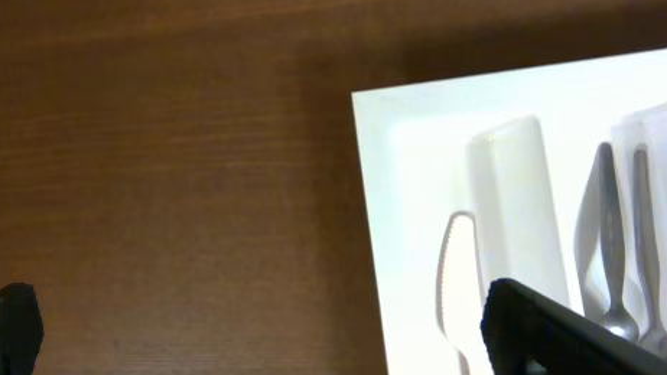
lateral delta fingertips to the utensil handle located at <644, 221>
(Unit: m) The off-center distance of the utensil handle located at <644, 221> from the gripper centerline is 0.216 m to the right.
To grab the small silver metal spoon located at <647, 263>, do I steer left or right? The small silver metal spoon located at <647, 263> is positioned to the gripper's right.
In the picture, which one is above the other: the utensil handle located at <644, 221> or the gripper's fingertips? In the picture, the utensil handle located at <644, 221> is above the gripper's fingertips.
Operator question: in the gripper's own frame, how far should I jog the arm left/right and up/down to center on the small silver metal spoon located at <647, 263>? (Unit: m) The sideways and vertical offset from the gripper's axis to the small silver metal spoon located at <647, 263> is 0.217 m to the right and 0.106 m down.
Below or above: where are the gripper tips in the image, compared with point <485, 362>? The gripper tips appear above point <485, 362> in the image.
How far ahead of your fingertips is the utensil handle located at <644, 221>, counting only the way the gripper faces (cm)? Depth-wise, along the approach, the utensil handle located at <644, 221> lies in front of the fingers by 14.7 cm.
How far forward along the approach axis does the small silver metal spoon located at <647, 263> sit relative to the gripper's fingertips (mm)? The approach-axis offset between the TCP and the small silver metal spoon located at <647, 263> is 135 mm.
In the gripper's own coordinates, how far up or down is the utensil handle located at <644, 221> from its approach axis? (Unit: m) The up/down move of the end effector in its own frame that lines it up with the utensil handle located at <644, 221> is 0.086 m down.
